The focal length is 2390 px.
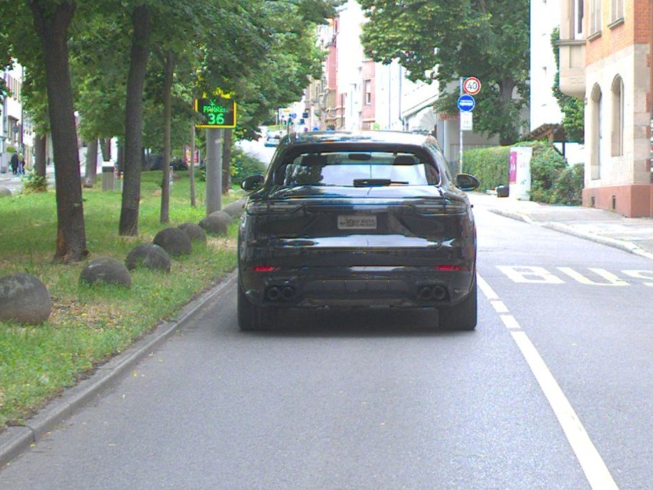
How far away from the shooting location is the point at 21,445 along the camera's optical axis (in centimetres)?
1187

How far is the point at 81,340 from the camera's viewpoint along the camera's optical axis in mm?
16935

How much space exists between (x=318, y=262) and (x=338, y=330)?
1451 mm

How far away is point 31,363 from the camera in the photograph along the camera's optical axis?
14.5 m

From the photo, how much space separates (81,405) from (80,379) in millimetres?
638

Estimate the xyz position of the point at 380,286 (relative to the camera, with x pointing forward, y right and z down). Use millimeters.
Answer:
(18490, 420, 319)

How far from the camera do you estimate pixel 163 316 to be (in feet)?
64.4

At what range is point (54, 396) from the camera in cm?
1358

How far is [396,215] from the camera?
18585 mm

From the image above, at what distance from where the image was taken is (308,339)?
63.1 feet

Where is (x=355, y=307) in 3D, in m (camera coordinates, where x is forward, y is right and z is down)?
(18.77, 0.23, 0.48)

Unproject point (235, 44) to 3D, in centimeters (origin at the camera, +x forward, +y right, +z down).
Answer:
(4266, -161, -354)

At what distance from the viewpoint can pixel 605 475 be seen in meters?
11.2

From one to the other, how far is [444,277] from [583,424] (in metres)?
5.28

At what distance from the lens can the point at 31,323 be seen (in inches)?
703
